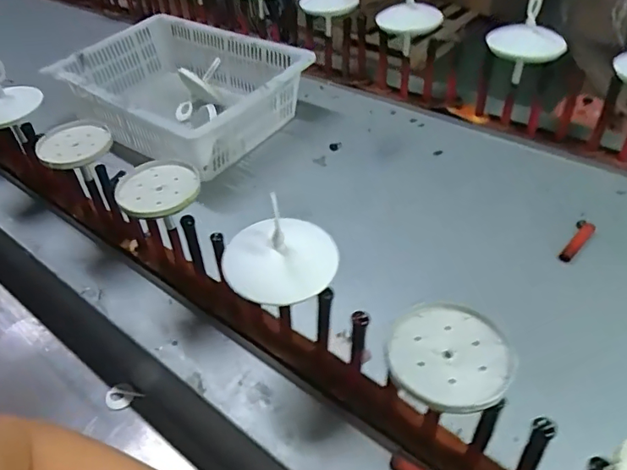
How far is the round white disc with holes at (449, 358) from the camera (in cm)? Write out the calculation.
Edges: (386, 360), (513, 360)
Real span ≈ 11.8 cm
Span in the image = 513 − 386 = 127 px
Focal length ≈ 520 px
Distance from the camera = focal length × real span ÷ span in the image = 520 × 11.8 ÷ 127 = 48.3 cm
